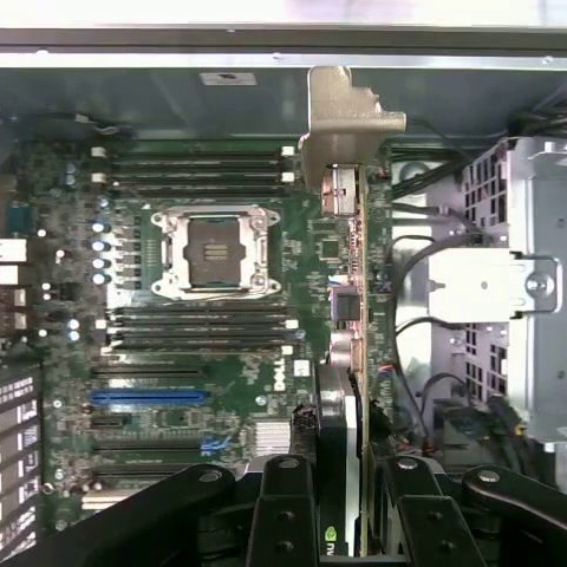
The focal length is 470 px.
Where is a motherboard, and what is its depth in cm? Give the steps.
Position in the image: (184, 298)
Opposite edges: (23, 338), (385, 319)
Size in the image = sqrt((385 - 23)^2 + (338 - 319)^2) = 362 px
True size ≈ 29.1 cm
Distance = focal length * true size / size in the image = 470 * 29.1 / 362 = 37.8 cm
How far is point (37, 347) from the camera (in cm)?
37.3
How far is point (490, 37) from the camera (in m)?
0.233
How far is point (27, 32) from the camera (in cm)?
22.6
